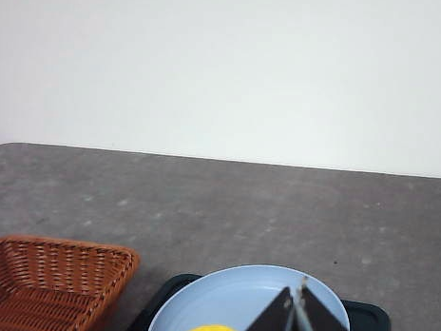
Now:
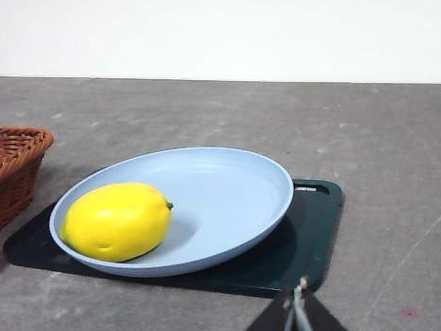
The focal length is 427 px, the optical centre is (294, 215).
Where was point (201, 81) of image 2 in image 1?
[249, 164]
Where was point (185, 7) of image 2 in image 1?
[239, 101]
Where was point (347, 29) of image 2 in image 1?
[386, 128]
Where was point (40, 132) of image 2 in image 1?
[128, 254]
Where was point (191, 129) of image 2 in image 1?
[245, 227]
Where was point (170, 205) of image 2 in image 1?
out of view
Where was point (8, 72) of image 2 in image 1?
[70, 143]
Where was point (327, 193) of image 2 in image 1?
[375, 320]
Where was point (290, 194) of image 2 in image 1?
out of view
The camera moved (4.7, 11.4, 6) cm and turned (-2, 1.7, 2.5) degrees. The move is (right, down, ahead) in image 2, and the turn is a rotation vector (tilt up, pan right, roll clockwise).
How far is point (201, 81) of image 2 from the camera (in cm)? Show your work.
Match in image 1: (249, 164)
Lens distortion: small
Corrected for the turn = (249, 164) rotated by (2, -1.7, -2.5) degrees = (233, 151)
Parallax in y = 151 - 81 = 70 px
Pixels from centre = 151 - 215 = -64 px
Depth = (focal length * move down - pixels from centre * move ahead) / parallax = (427 * 11.4 - (-64) * 6) / 70 = (4867.8 - (-384)) / 70 = 5251.8 / 70 = 75.0 cm
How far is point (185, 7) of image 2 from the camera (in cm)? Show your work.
Match in image 1: (239, 101)
Lens distortion: small
Corrected for the turn = (239, 101) rotated by (2, -1.7, -2.5) degrees = (220, 87)
Parallax in y = 87 - 7 = 80 px
Pixels from centre = 87 - 215 = -128 px
Depth = (focal length * move down - pixels from centre * move ahead) / parallax = (427 * 11.4 - (-128) * 6) / 80 = (4867.8 - (-768)) / 80 = 5635.8 / 80 = 70.4 cm
